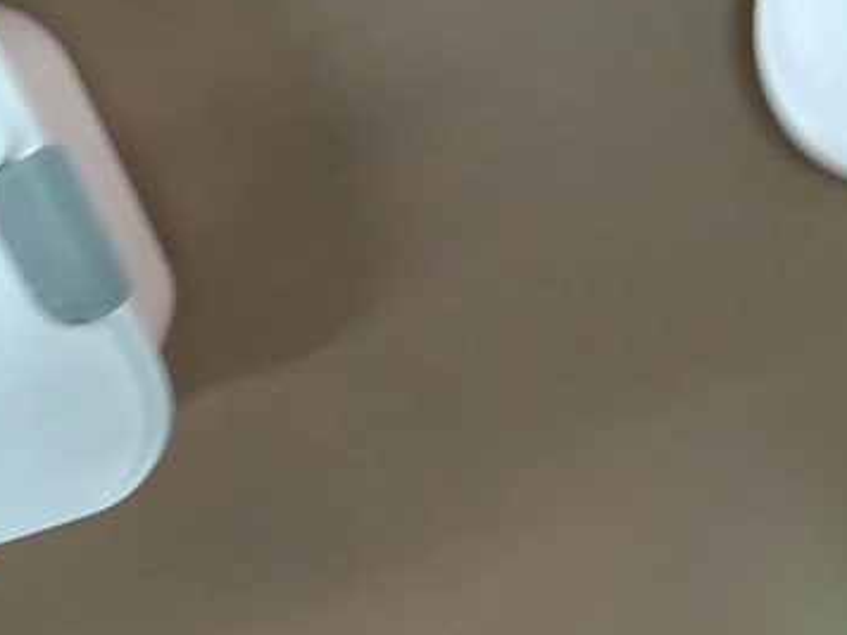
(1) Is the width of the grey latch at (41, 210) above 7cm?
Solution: no
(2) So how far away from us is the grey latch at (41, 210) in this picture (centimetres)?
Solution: The camera is 34.4cm from the grey latch at (41, 210).
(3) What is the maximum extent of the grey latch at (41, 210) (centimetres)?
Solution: Looks like 6.6cm.
